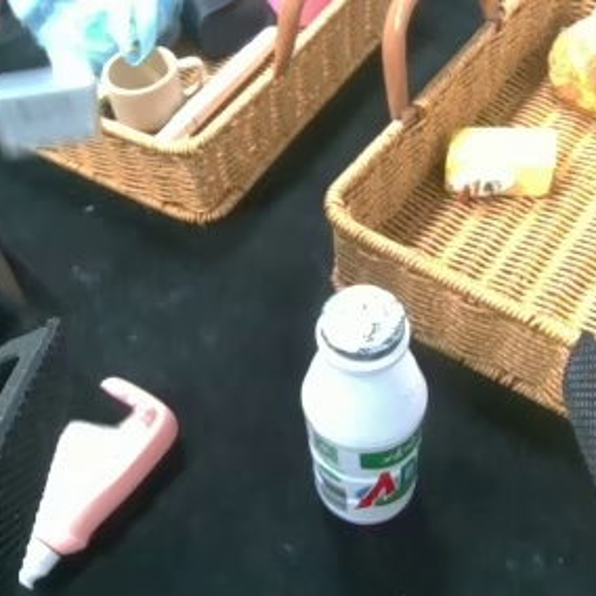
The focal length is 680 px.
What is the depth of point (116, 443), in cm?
36.7
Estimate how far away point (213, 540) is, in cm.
35.8
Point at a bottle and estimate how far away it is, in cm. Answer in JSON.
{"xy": [366, 391], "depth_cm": 25.6}
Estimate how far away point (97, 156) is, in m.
0.480
